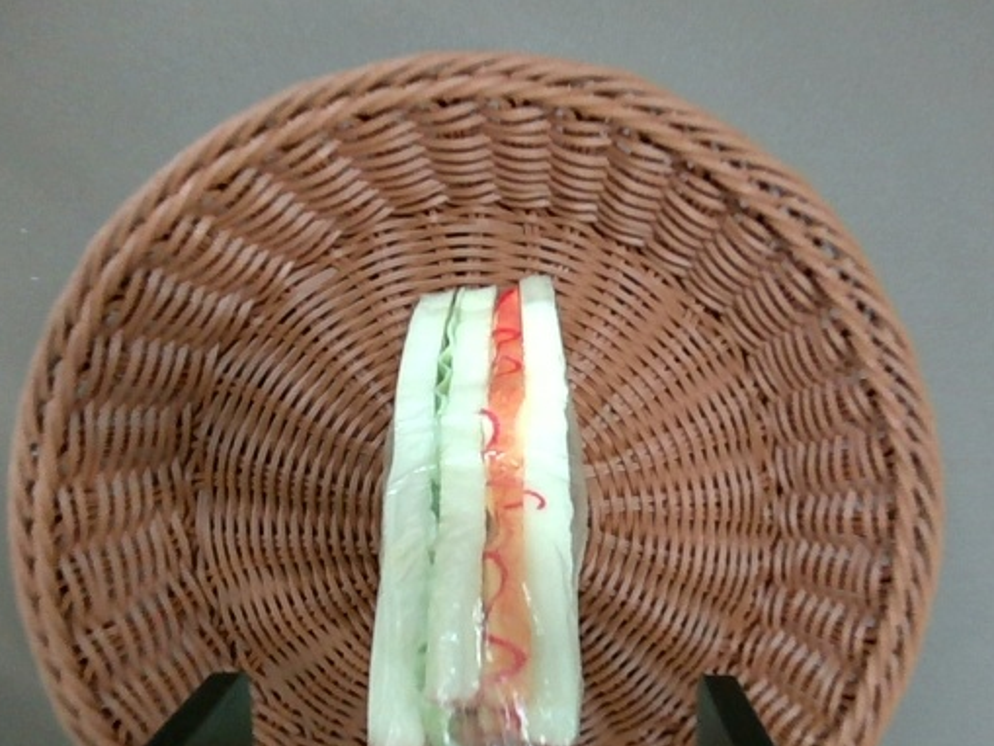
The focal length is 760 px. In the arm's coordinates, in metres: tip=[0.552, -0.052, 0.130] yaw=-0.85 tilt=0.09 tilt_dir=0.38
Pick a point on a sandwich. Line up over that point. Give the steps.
Sandwich: pixel (477, 543)
Spot straight below the gripper: (481, 675)
Error right in the picture ≈ -0.002 m
Error up in the picture ≈ 0.027 m
Picture right, in the arm's axes = (cos(yaw), sin(yaw)) = (cos(-0.85), sin(-0.85)) = (0.660, -0.751)
Picture up, in the arm's axes = (-sin(yaw), cos(yaw)) = (0.751, 0.660)
Move = error right × picture right + error up × picture up = -0.002 × (0.660, -0.751) + 0.027 × (0.751, 0.660) = (0.019, 0.019) m
Goal = tip + move = (0.552, -0.052) + (0.019, 0.019) = (0.571, -0.033) m
Length of the move = √(0.019² + 0.019²) = 0.027 m
Lined up before the move (within 0.02 m)? 0.027 ≥ 0.02, so no
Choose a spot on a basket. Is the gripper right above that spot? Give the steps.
Basket: pixel (163, 455)
Spot straight below the gripper: (481, 675)
Error right in the picture ≈ -0.117 m
Error up in the picture ≈ 0.041 m
Picture right, in the arm's axes = (cos(yaw), sin(yaw)) = (cos(-0.85), sin(-0.85)) = (0.660, -0.751)
Picture up, in the arm's axes = (-sin(yaw), cos(yaw)) = (0.751, 0.660)
Move = error right × picture right + error up × picture up = -0.117 × (0.660, -0.751) + 0.041 × (0.751, 0.660) = (-0.046, 0.115) m
Goal = tip + move = (0.552, -0.052) + (-0.046, 0.115) = (0.506, 0.063) m
Length of the move = √((-0.046)² + 0.115²) = 0.124 m
Lined up (within 0.02 m)? 0.124 ≥ 0.02, so no
